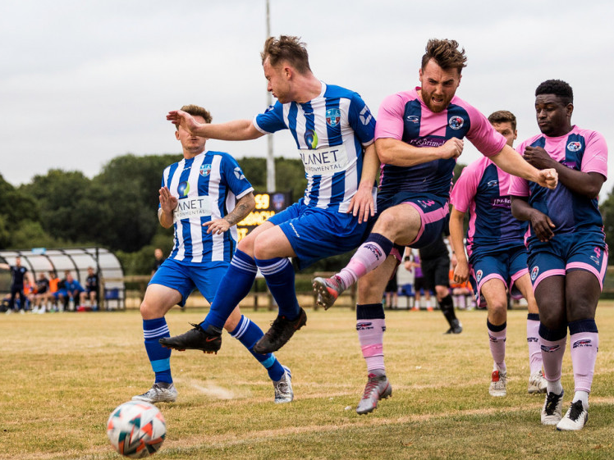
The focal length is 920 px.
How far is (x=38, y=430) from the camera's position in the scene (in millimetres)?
6452

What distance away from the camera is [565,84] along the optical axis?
6.41m

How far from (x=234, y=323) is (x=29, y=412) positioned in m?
1.80

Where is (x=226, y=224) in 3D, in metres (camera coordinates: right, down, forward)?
(-0.66, -0.05, 7.58)

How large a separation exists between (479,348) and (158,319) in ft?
20.8

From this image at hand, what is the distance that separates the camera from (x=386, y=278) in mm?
6554

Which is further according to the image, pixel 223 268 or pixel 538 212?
pixel 223 268

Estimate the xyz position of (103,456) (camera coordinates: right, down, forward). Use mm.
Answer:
(-1177, 1313, 5363)

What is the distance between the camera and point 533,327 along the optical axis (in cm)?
841

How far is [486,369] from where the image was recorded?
399 inches

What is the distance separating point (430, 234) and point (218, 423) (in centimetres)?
203

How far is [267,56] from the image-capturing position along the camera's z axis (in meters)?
6.26

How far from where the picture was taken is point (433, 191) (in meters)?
6.30

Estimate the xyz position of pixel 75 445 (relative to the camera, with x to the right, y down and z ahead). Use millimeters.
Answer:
(-1438, 1344, 5763)

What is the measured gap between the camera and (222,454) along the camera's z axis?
5.25 meters

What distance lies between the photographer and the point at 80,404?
784 centimetres

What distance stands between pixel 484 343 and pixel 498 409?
740 centimetres

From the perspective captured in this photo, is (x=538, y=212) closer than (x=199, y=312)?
Yes

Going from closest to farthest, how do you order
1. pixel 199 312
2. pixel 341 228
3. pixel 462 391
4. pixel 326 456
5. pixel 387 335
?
1. pixel 326 456
2. pixel 341 228
3. pixel 462 391
4. pixel 387 335
5. pixel 199 312

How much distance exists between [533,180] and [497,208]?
7.79 ft

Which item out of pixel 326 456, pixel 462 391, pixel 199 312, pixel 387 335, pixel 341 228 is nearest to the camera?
pixel 326 456

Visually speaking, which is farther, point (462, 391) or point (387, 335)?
point (387, 335)

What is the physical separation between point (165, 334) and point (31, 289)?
29705 mm
